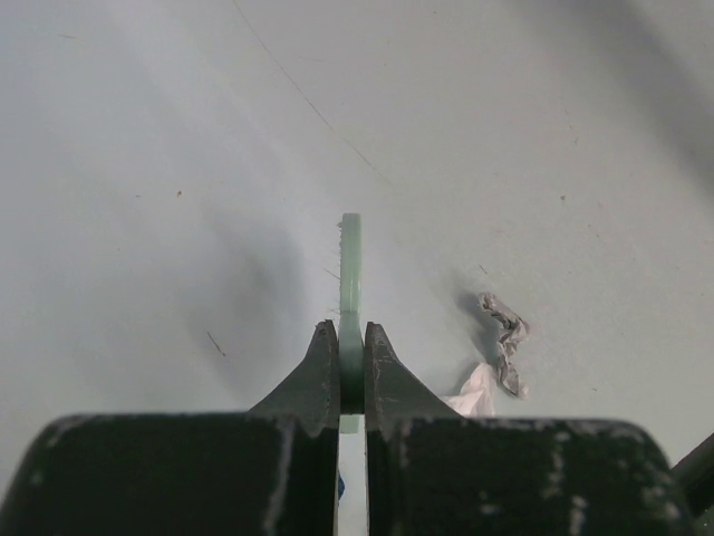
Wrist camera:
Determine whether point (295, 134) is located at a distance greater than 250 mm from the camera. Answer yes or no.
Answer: Yes.
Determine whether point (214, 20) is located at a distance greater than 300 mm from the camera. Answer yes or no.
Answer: Yes.
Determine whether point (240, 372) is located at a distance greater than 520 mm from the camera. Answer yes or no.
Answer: No.
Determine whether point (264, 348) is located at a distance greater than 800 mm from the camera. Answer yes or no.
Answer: No.
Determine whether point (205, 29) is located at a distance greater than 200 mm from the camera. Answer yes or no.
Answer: Yes.
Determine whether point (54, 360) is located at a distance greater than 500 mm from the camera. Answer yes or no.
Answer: No.
